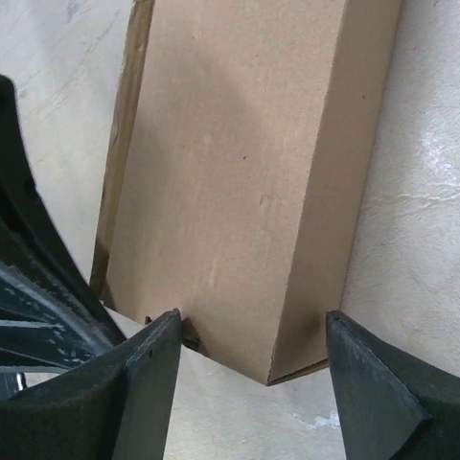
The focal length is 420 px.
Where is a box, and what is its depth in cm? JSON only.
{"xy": [267, 67], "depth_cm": 13.8}
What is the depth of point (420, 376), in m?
0.08
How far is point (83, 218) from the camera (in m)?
0.29
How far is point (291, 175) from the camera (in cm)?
13.1
